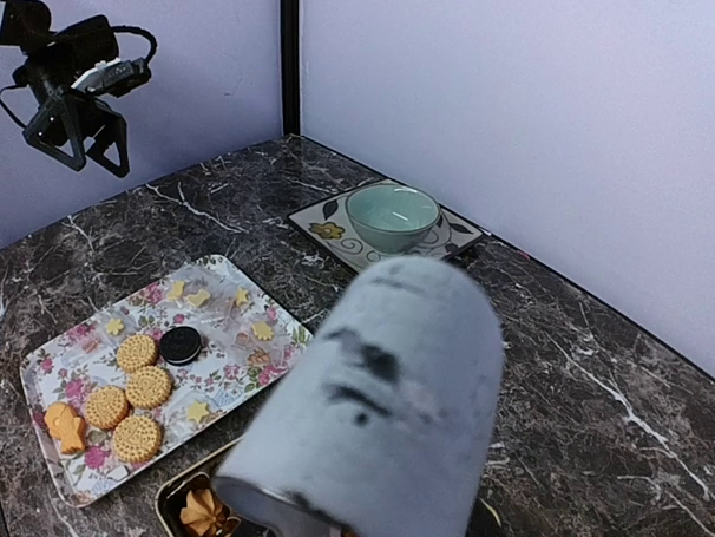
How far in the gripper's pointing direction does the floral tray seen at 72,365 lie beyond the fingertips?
22.2 centimetres
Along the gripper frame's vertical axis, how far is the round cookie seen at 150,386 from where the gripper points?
down 15.2 centimetres
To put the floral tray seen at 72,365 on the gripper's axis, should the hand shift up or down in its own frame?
down
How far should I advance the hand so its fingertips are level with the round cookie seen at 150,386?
20.3 centimetres
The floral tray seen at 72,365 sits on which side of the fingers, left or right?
left
